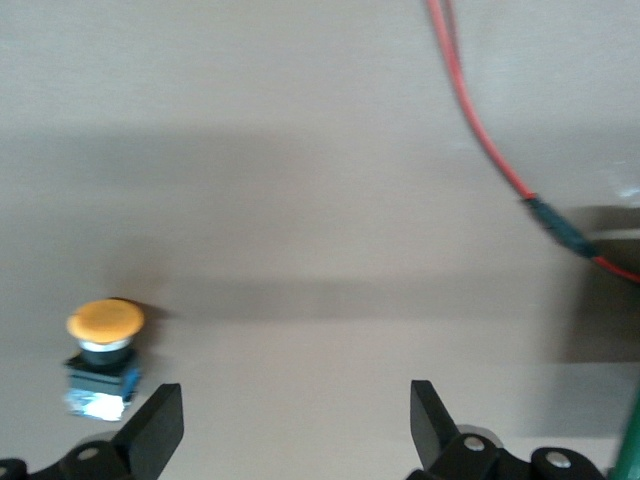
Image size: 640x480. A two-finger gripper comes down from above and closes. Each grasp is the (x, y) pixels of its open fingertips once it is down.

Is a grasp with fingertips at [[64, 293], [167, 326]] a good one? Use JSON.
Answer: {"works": true}

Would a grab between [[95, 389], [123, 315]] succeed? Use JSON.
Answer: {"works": false, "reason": "too_narrow"}

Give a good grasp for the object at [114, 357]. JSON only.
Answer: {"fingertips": [[64, 342], [153, 362]]}

